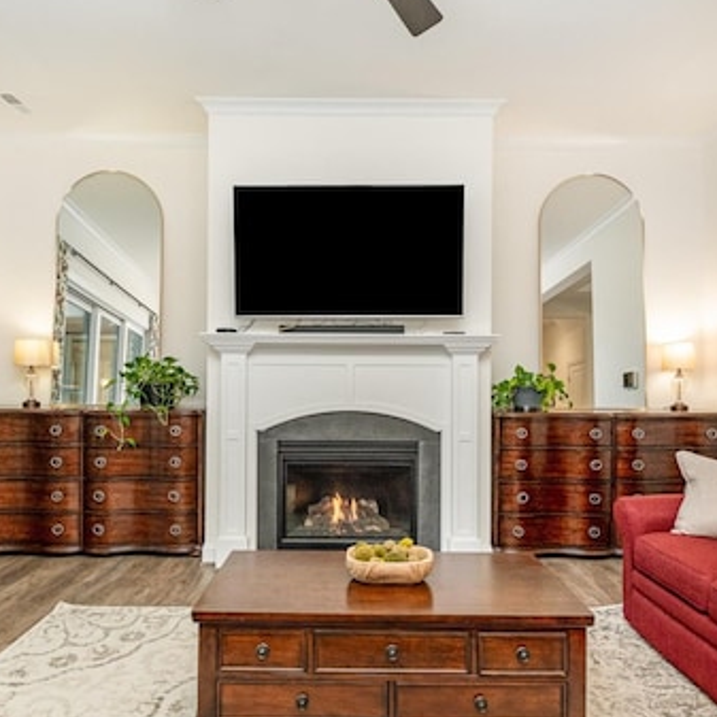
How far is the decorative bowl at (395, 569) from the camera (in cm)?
227.7
